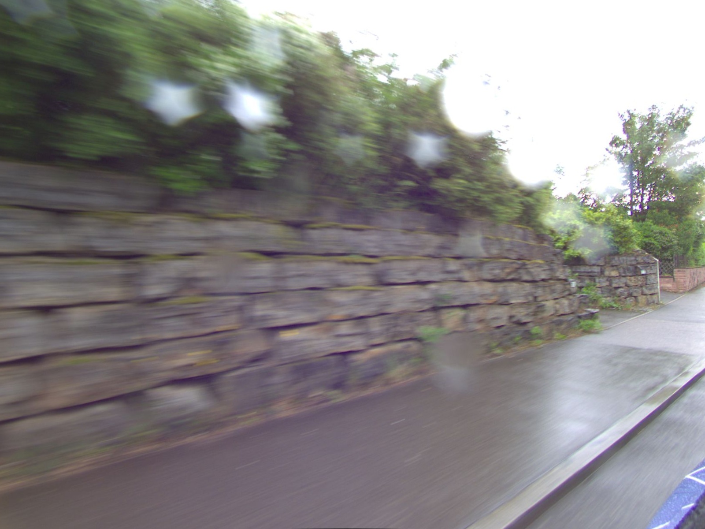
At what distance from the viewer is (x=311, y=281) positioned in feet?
15.7

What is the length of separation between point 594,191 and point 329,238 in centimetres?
2598

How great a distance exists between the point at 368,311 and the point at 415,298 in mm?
882

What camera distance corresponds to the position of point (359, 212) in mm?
5699

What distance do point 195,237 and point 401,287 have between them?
2.80 meters

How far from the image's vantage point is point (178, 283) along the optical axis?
12.5ft

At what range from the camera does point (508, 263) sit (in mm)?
7859

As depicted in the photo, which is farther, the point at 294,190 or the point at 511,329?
the point at 511,329

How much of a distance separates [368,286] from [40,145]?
3.42 m

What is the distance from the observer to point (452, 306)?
6.59 meters

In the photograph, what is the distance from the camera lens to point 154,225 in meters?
3.72

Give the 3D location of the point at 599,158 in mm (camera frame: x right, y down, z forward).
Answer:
(15236, -6294, 27045)

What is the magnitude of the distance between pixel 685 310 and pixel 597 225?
356 centimetres

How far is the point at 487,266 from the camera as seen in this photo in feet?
24.1

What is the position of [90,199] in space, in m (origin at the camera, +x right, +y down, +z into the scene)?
(-2.14, -0.51, 3.54)

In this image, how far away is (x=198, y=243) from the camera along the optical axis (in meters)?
3.98

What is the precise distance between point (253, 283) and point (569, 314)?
7735mm

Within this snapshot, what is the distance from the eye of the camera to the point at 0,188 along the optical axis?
309cm

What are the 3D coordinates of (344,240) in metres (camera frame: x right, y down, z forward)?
(-0.10, -0.27, 5.27)

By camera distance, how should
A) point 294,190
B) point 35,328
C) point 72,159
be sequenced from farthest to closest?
point 294,190 > point 72,159 > point 35,328

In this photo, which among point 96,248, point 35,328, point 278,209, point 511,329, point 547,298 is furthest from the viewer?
point 547,298

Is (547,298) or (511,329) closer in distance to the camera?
(511,329)

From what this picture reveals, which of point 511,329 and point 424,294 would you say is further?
point 511,329
